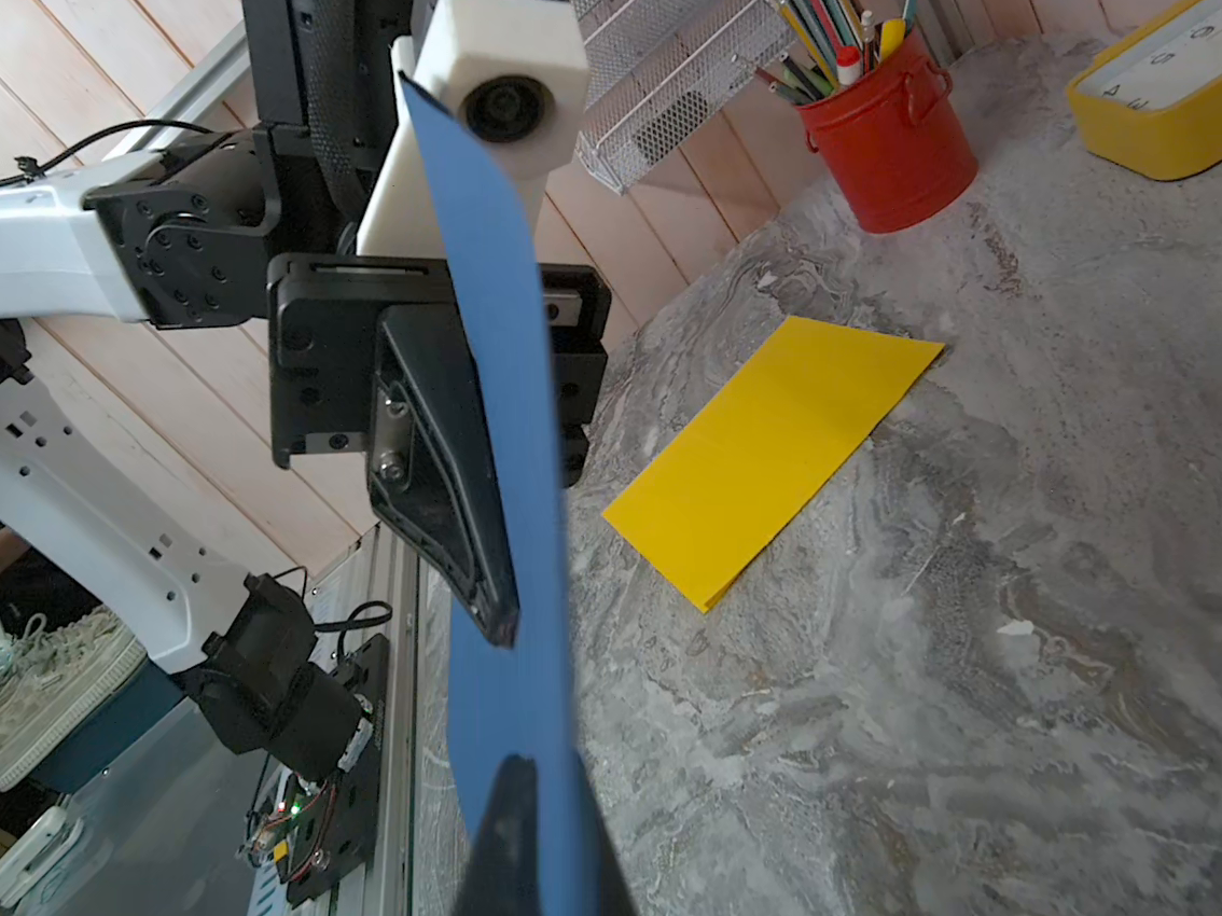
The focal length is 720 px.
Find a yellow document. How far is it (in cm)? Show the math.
Position in the image: (783, 425)
Opposite edges: (653, 565), (864, 332)
Apparent span = sqrt((864 - 653)^2 + (565 - 332)^2) = 314 px
True span: about 20.7 cm
Depth = focal length * true span / apparent span = 720 * 20.7 / 314 = 47.5 cm
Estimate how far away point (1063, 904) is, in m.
0.229
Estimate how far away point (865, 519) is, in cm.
38.7
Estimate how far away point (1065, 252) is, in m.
0.423
